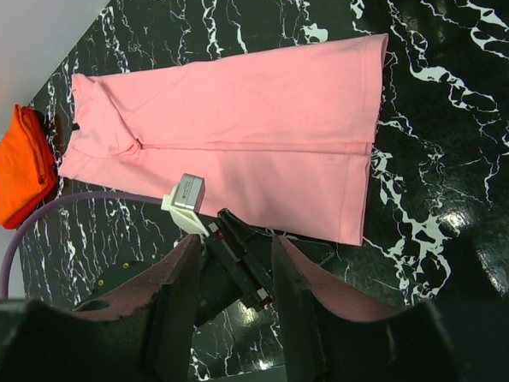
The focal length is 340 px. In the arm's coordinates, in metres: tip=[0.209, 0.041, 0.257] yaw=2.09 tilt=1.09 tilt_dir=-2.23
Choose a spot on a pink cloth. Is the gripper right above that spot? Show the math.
Pink cloth: at (274, 125)
Spot straight below the gripper: (376, 233)
Offset right in the picture ≈ -0.117 m
Offset up in the picture ≈ 0.135 m
Picture right, in the arm's axes = (cos(yaw), sin(yaw)) = (cos(2.09), sin(2.09)) = (-0.496, 0.868)
Picture up, in the arm's axes = (-sin(yaw), cos(yaw)) = (-0.868, -0.496)
Move = offset right × picture right + offset up × picture up = -0.117 × (-0.496, 0.868) + 0.135 × (-0.868, -0.496) = (-0.059, -0.169) m
Target = tip + move = (0.209, 0.041) + (-0.059, -0.169) = (0.150, -0.128) m
Length of the move = √((-0.059)² + (-0.169)²) = 0.179 m
Lined up (within 0.02 m)? 0.179 ≥ 0.02, so no
